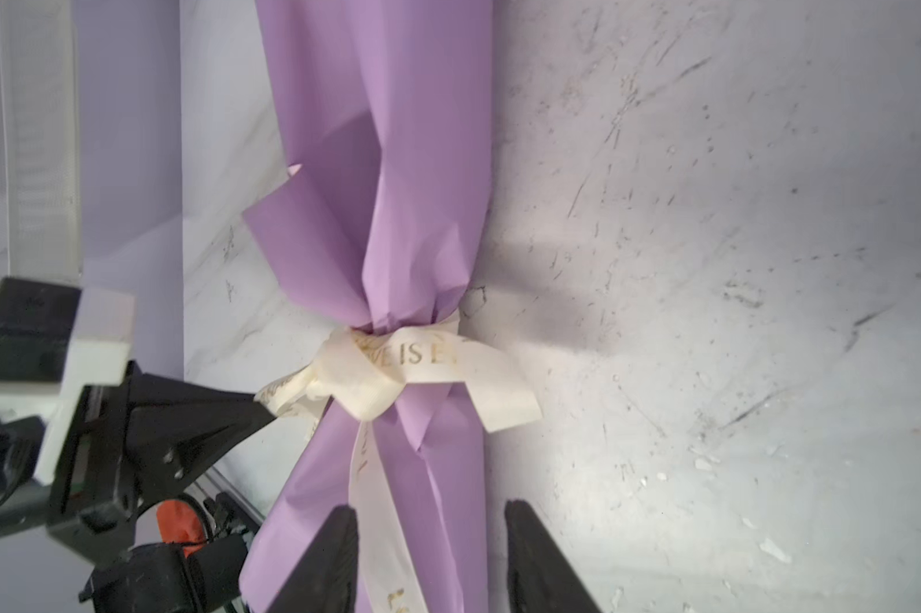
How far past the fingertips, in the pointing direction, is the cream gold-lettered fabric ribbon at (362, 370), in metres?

0.094 meters forward.

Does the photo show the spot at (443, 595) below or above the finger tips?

The spot at (443, 595) appears below the finger tips in the photo.

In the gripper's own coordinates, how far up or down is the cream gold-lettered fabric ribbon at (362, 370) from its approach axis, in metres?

For the arm to point straight at the cream gold-lettered fabric ribbon at (362, 370), its up/down shift in the end effector's frame is 0.026 meters down.

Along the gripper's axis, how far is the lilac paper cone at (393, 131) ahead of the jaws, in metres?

Around 0.108 meters forward.

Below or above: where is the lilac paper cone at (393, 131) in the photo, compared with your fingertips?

In the photo, the lilac paper cone at (393, 131) is above the fingertips.

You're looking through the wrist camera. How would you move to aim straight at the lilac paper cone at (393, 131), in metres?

Move 0.011 meters to the left and 0.073 meters up.

